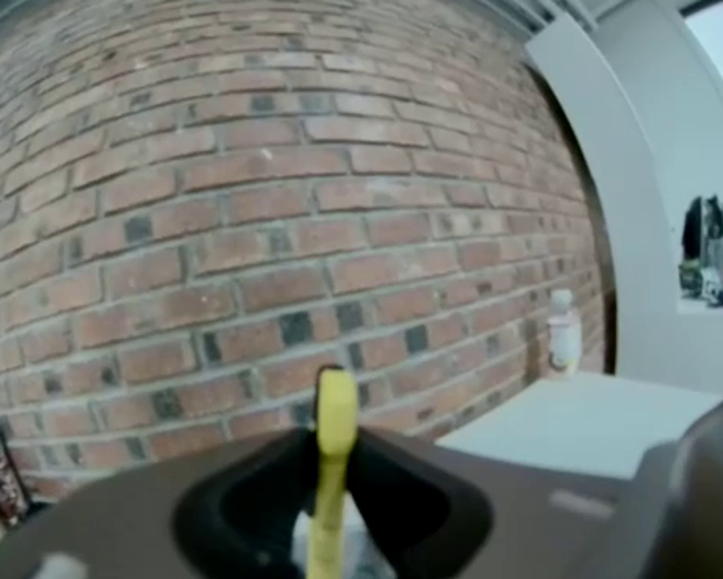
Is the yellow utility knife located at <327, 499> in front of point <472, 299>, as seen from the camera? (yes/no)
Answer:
yes
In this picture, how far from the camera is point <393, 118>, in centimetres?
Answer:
39 cm
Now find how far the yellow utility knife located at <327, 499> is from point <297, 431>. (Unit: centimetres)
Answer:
4 cm
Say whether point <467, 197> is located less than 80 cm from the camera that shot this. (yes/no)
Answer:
yes
